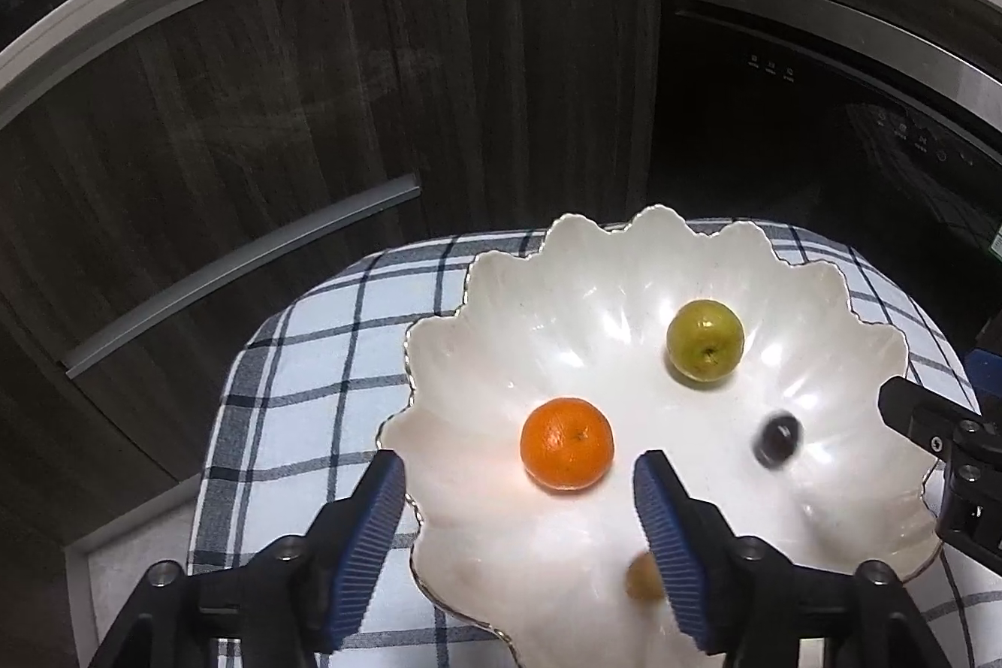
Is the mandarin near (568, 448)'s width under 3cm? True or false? False.
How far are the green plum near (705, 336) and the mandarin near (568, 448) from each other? 10.2cm.
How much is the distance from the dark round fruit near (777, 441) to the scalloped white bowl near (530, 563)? 14.1cm.
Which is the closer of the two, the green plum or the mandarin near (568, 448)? The mandarin.
